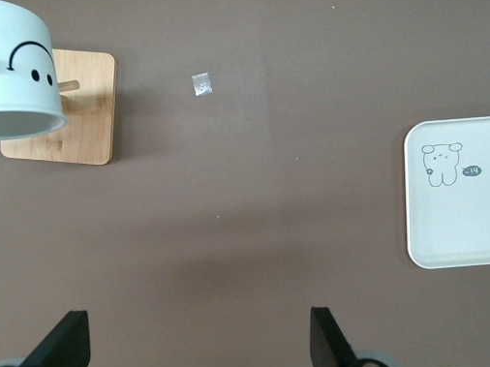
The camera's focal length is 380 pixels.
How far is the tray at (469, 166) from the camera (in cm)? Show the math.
Actual size ≈ 21.8 cm
Edge pixels: (467, 118), (472, 264)
Size in pixels = √((472 - 467)² + (264 - 118)²) = 146 px
Distance = focal length × actual size / size in pixels = 380 × 21.8 / 146 = 56.7 cm
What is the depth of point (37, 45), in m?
0.288
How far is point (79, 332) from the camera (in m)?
0.141
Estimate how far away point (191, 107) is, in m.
0.545
